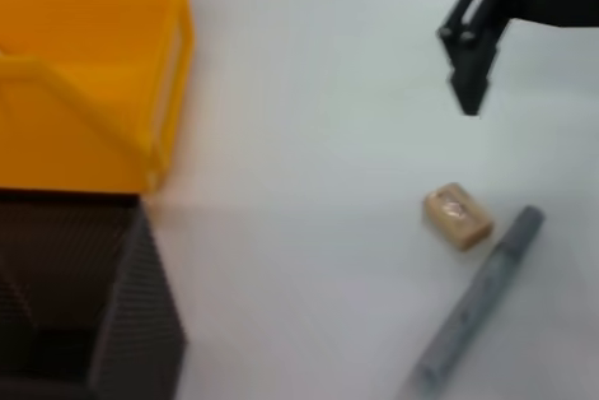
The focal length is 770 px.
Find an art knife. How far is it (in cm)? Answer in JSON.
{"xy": [472, 305], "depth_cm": 36.5}
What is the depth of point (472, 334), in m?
0.361
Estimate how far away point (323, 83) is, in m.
0.491
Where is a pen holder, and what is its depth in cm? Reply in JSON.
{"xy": [54, 305], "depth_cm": 34.7}
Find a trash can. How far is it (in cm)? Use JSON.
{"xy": [66, 49], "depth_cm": 48.6}
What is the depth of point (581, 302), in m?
0.379
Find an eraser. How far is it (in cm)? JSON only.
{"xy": [458, 218], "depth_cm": 40.1}
